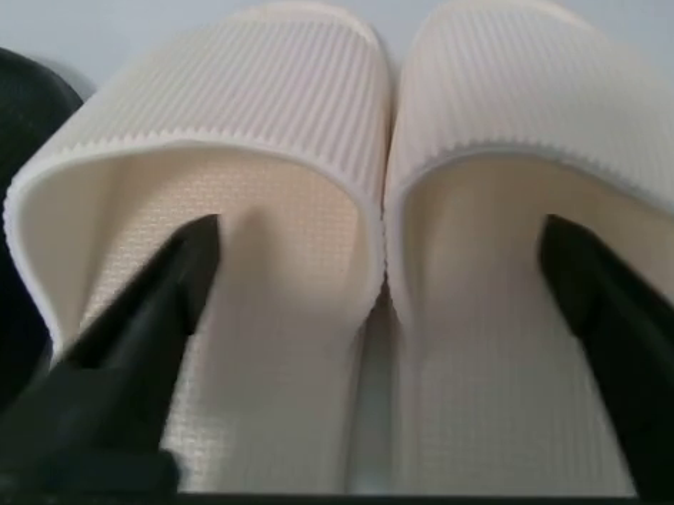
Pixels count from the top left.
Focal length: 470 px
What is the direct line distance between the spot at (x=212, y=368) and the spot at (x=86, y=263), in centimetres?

They're about 4.7 centimetres apart.

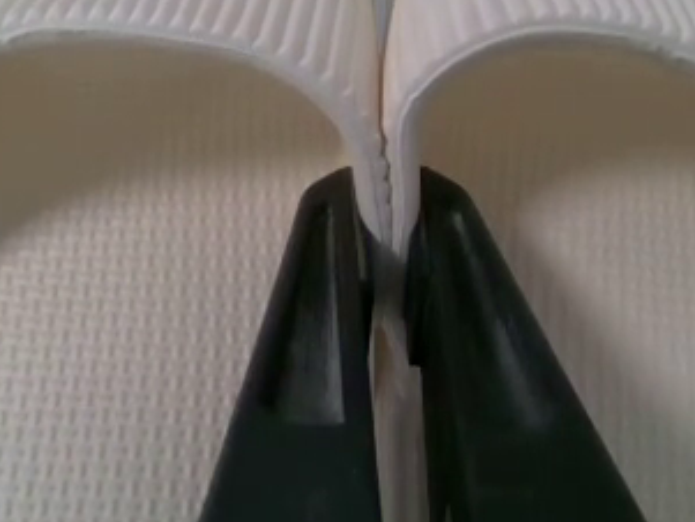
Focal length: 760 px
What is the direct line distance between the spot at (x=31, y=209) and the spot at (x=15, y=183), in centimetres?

They're about 0.7 centimetres apart.

